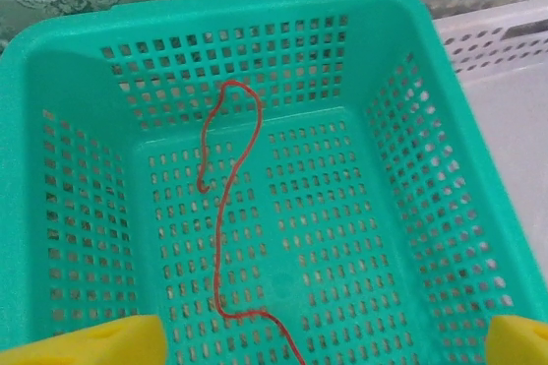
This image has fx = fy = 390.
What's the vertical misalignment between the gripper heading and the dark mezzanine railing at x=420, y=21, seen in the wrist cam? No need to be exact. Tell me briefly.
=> I can't answer that: there isn't a dark mezzanine railing in the photo.
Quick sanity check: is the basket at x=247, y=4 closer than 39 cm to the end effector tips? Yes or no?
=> yes
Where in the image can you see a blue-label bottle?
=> I don't see the blue-label bottle anywhere in the frame.
